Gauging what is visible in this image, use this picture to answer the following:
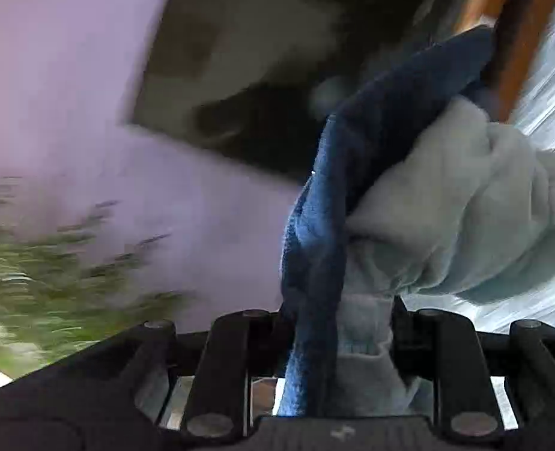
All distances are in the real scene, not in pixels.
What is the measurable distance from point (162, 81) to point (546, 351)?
3.683ft

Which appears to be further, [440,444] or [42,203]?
[42,203]

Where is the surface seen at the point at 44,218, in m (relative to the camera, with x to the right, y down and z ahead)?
(-0.806, -0.009, 1.389)

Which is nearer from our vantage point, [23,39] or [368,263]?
[368,263]

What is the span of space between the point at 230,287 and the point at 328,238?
1.380 metres

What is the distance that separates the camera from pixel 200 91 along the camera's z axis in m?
1.064

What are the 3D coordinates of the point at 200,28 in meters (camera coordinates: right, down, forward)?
(-0.201, -0.475, 1.012)

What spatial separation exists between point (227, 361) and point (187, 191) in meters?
1.288

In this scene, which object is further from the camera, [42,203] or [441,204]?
[42,203]

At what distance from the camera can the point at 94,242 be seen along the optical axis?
4.607ft

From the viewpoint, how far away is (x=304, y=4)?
0.965 m

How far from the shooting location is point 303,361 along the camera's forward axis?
95 mm

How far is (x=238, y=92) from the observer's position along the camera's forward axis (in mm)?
1051

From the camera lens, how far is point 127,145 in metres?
1.281

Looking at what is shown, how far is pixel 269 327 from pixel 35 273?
1.374 meters

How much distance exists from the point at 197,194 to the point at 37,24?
774mm

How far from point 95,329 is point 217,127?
0.666 meters

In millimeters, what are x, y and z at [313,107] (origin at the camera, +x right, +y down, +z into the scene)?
(84, -282, 1040)

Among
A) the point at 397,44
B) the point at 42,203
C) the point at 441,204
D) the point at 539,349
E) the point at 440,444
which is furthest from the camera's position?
the point at 42,203

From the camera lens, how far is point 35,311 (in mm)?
1197

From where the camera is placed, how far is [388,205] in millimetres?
98

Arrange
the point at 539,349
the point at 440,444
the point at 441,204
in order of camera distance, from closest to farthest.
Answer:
the point at 440,444
the point at 539,349
the point at 441,204

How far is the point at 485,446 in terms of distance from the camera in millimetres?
52
